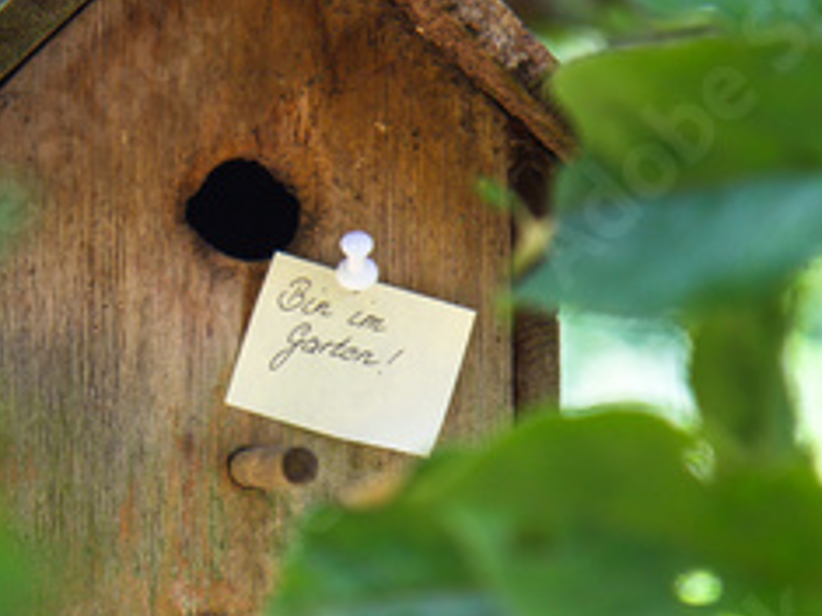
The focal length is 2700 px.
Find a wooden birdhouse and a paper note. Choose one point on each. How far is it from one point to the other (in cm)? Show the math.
Wooden birdhouse: pixel (197, 183), depth: about 67.3 cm
Paper note: pixel (351, 358), depth: about 67.8 cm
Offset in the image plane: about 5.9 cm
Depth offset = 67.8 - 67.3 = 0.5 cm
Distance = sqrt(offset in the image plane^2 + depth offset^2) = sqrt(5.9^2 + 0.5^2) = 5.9 cm
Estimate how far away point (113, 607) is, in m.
0.65
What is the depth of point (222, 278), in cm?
67.3
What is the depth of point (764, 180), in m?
0.36
